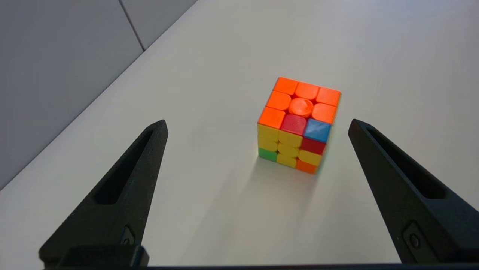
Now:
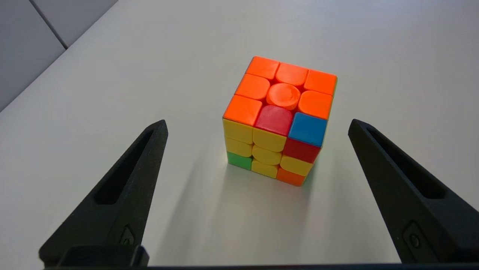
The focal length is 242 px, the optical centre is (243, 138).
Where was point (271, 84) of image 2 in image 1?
[291, 98]
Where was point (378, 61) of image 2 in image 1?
[395, 82]
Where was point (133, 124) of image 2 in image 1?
[187, 114]
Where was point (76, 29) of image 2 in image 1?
[152, 36]
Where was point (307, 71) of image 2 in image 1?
[318, 88]
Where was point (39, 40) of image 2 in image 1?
[128, 45]
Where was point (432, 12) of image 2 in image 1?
[461, 40]
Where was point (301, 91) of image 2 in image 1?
[313, 103]
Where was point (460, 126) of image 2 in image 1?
[455, 147]
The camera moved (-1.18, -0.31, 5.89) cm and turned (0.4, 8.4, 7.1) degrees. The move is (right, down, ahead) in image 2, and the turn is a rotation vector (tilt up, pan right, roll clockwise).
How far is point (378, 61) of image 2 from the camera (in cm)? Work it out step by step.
Match in image 1: (395, 82)
Lens distortion: small
With the camera's turn undone = (395, 82) rotated by (-0.4, -8.4, -7.1) degrees = (342, 73)
Shift in x = 342 - 378 = -36 px
Pixels from centre = 342 - 243 = 99 px
Depth = (focal length * move right - pixels from centre * move ahead) / shift = (242 * (-1.18) - 99 * 5.89) / (-36) = (-285.56 - 583.11) / (-36) = -868.67 / (-36) = 24.1 cm
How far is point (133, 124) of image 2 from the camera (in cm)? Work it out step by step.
Match in image 1: (187, 114)
Lens distortion: small
With the camera's turn undone = (187, 114) rotated by (-0.4, -8.4, -7.1) degrees = (146, 124)
Shift in x = 146 - 133 = 13 px
Pixels from centre = 146 - 243 = -97 px
Depth = (focal length * move right - pixels from centre * move ahead) / shift = (242 * (-1.18) - (-97) * 5.89) / 13 = (-285.56 - (-571.33)) / 13 = 285.77 / 13 = 22.0 cm
